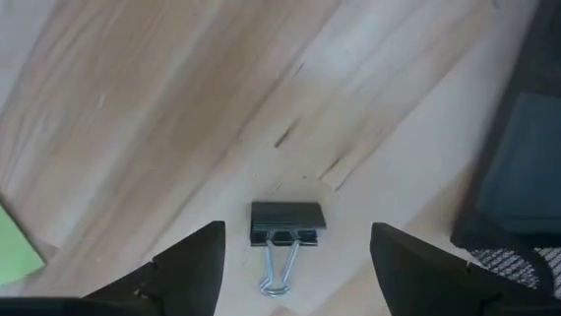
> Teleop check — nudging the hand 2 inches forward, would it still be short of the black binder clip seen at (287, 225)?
no
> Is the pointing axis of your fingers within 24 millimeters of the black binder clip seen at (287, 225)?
yes
